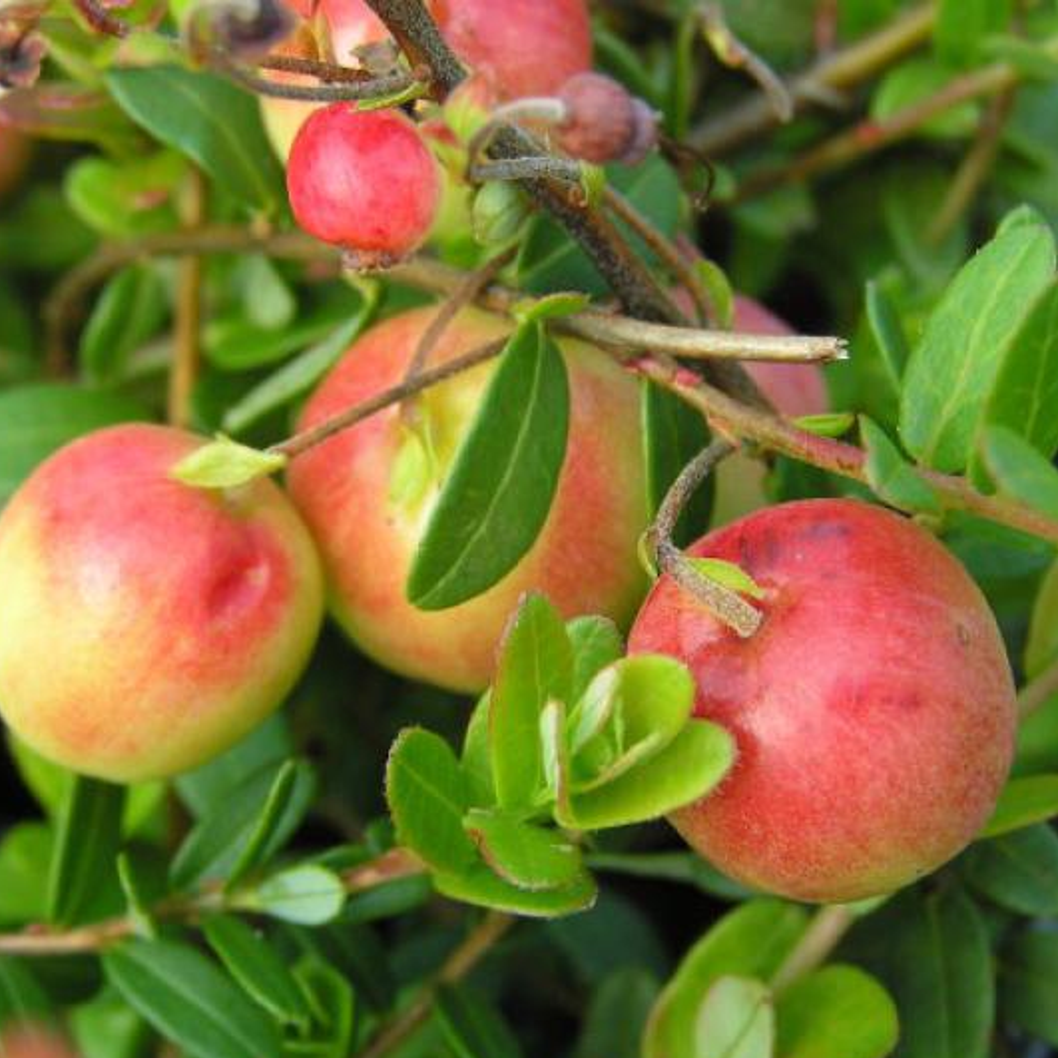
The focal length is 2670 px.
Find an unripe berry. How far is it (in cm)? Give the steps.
Position in the image: (841, 700)
Opposite edges: (817, 501), (865, 895)
Size in the image = sqrt((865 - 817)^2 + (895 - 501)^2) = 397 px
Actual size: about 1.7 cm
Distance = focal length * actual size / size in the image = 2670 * 1.7 / 397 = 11.4 cm
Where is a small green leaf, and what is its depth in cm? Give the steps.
Position in the image: (497, 477)
Opposite edges: (443, 608), (552, 343)
Size in the image = sqrt((552 - 443)^2 + (608 - 343)^2) = 287 px
Actual size: about 1.3 cm
Distance = focal length * actual size / size in the image = 2670 * 1.3 / 287 = 12.1 cm
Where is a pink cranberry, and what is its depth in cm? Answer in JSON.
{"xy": [363, 182], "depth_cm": 11.7}
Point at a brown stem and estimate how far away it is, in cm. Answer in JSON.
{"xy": [953, 489], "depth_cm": 11.4}
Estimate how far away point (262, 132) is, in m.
0.144
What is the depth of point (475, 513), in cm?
12.2
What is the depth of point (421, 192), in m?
0.117
